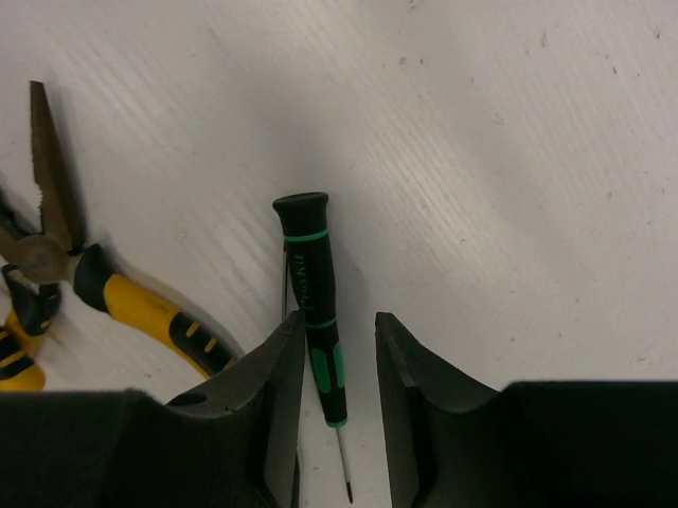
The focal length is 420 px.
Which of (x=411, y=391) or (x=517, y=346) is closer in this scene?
(x=411, y=391)

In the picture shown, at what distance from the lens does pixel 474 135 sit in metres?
0.150

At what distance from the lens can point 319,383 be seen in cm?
16.6

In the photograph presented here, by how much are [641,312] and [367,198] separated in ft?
0.417

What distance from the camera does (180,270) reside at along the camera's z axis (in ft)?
0.521

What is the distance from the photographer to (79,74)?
0.453 ft

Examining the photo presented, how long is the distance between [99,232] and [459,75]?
0.466ft

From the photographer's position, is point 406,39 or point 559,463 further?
point 406,39

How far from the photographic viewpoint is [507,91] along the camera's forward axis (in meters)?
0.147

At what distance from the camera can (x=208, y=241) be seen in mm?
156

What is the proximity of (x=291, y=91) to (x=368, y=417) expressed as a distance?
13.6cm

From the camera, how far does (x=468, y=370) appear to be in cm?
17.8

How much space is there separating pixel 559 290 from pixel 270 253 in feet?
0.386

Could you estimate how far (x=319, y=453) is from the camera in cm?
18.6

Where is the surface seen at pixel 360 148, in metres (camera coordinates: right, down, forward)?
(0.006, -0.039, 0.149)

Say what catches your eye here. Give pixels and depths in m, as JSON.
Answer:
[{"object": "worktop", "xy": [477, 159], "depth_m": 0.153}, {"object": "black-and-green screwdriver", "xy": [308, 264], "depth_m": 0.146}]

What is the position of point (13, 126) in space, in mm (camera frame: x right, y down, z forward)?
(-114, -45, 142)

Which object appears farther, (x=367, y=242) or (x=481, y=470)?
(x=367, y=242)
